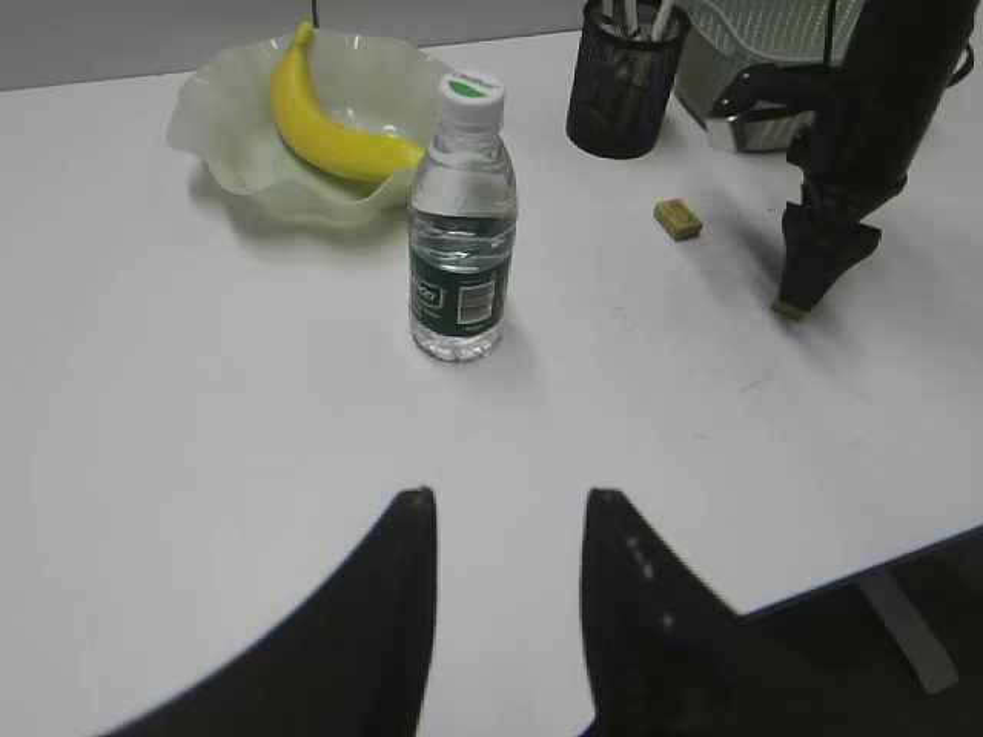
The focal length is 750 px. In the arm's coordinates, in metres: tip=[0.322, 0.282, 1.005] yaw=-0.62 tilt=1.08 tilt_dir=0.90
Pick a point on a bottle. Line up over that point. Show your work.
Bottle: pixel (463, 206)
Where the gripper would land: below the image
Gap right in the image: about -0.006 m
Gap up in the image: about 0.245 m
Image right, in the arm's axes = (cos(yaw), sin(yaw)) = (cos(-0.62), sin(-0.62)) = (0.814, -0.581)
Image up, in the arm's axes = (-sin(yaw), cos(yaw)) = (0.581, 0.814)
Move = gap right * image right + gap up * image up = -0.006 * (0.814, -0.581) + 0.245 * (0.581, 0.814) = (0.137, 0.203) m
Target = tip + move = (0.322, 0.282) + (0.137, 0.203) = (0.459, 0.485) m
Distance to move = sqrt(0.137^2 + 0.203^2) = 0.245 m
Lined up already (within 0.02 m)? 0.245 >= 0.02, so no
